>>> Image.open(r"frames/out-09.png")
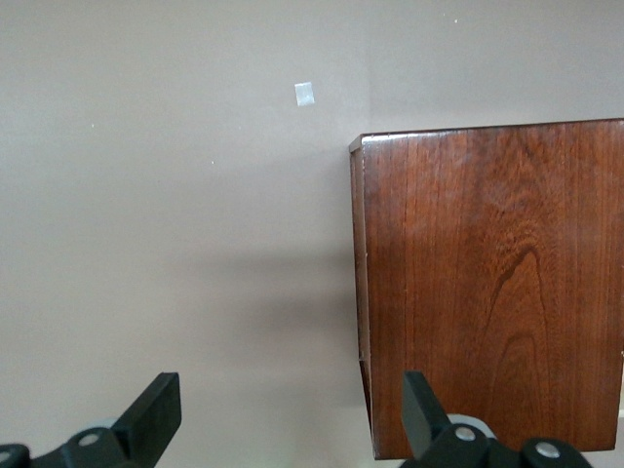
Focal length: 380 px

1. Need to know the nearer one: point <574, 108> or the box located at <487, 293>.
The box located at <487, 293>
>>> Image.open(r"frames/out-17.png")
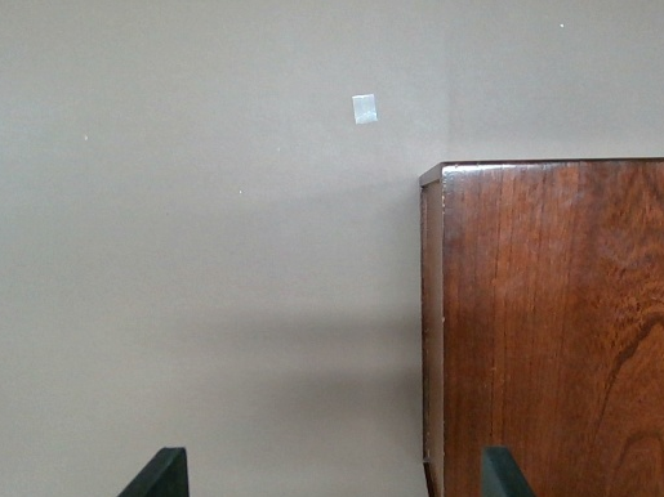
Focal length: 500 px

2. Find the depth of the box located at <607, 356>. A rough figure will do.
0.35 m
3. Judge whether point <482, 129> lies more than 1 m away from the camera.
No
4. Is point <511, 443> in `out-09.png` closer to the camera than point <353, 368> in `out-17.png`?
Yes
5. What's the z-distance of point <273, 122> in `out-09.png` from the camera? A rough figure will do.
0.54 m
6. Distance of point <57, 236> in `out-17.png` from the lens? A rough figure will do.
0.59 m
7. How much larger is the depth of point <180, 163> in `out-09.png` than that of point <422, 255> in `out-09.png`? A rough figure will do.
0.19 m
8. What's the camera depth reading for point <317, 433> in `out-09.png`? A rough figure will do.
0.63 m
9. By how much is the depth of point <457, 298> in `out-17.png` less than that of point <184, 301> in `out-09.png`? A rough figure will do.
0.24 m
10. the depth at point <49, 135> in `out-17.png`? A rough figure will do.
0.58 m
